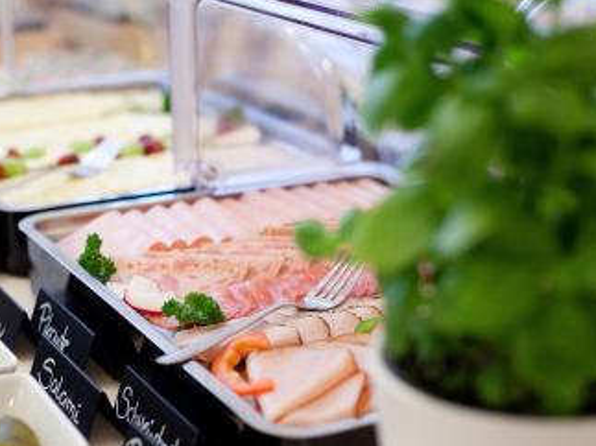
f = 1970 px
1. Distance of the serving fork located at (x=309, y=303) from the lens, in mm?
It's about 1478 mm away.
